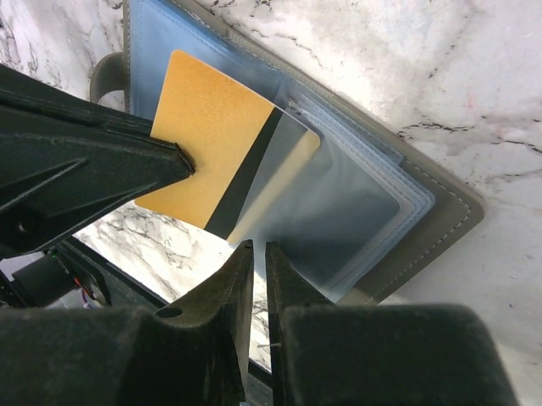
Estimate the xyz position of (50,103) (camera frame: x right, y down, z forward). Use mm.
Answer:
(-78, -35, 114)

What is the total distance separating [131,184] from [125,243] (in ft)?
0.63

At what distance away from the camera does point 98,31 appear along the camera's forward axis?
170 mm

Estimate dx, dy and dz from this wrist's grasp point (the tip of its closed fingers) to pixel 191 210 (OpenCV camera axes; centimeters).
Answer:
(-3.1, -1.7, 0.0)

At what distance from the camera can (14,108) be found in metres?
0.11

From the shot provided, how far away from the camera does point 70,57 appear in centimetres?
19.9

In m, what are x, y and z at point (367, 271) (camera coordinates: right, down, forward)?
(0.035, 0.025, 0.124)

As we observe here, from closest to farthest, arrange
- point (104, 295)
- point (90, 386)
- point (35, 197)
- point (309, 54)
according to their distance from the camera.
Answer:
point (90, 386) → point (309, 54) → point (35, 197) → point (104, 295)

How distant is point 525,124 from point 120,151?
12.3 centimetres

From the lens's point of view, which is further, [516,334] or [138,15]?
[138,15]

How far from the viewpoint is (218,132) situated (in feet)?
0.39

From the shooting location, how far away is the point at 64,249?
45.0 cm

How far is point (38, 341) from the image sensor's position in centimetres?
3.2

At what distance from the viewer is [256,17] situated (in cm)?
11.1

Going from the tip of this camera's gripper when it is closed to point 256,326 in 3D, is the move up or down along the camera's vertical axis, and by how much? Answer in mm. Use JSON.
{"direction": "down", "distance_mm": 61}

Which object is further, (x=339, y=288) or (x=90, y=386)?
(x=339, y=288)

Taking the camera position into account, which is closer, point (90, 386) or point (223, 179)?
point (90, 386)

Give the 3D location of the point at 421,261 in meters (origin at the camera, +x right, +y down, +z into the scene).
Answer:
(0.051, 0.020, 0.115)

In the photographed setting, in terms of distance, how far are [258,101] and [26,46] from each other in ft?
0.73

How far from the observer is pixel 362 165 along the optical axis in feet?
0.34

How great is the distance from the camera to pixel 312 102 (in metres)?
0.11

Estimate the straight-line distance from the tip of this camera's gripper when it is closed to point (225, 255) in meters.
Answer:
0.06

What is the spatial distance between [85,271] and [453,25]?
18.37 inches

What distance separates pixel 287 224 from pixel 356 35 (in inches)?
2.86

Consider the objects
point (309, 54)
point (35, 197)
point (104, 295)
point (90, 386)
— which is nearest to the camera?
point (90, 386)

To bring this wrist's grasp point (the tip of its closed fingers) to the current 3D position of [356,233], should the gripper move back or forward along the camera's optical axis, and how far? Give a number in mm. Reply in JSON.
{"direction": "back", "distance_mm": 32}
